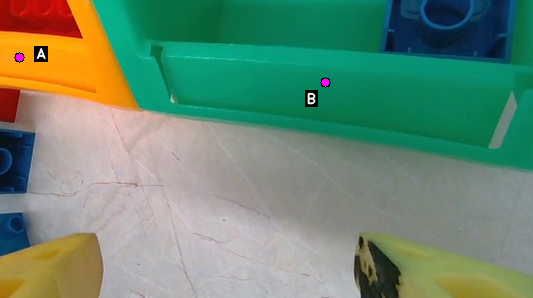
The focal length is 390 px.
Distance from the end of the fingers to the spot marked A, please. around 11.5 cm
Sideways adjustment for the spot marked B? right by 2.5 cm
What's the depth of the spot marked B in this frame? around 10.0 cm
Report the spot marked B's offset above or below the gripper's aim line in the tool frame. up by 3.4 cm
